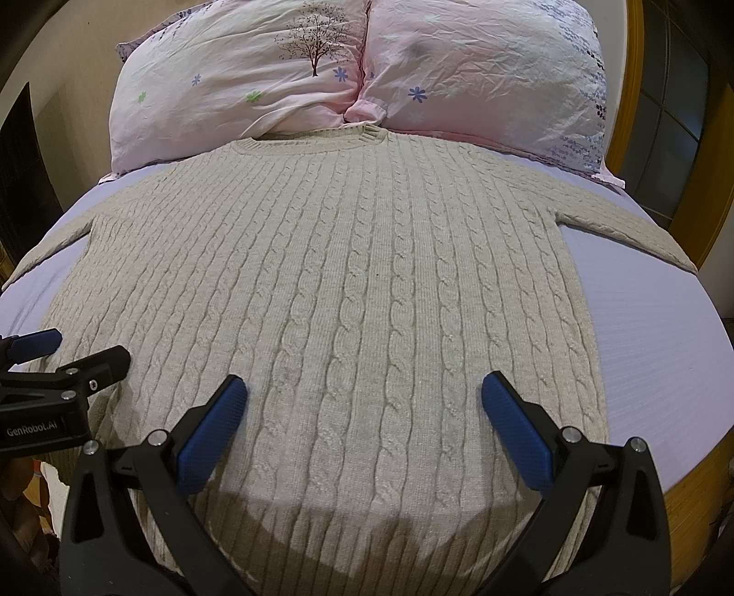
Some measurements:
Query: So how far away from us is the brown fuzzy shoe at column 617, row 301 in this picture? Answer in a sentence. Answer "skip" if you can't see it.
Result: skip
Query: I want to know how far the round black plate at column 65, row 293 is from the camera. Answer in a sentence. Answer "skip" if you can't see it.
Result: skip
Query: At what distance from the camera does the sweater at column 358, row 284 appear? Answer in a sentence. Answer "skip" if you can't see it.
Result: The scene depth at the sweater at column 358, row 284 is 5.7 inches.
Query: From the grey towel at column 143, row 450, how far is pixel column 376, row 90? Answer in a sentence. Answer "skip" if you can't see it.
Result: skip
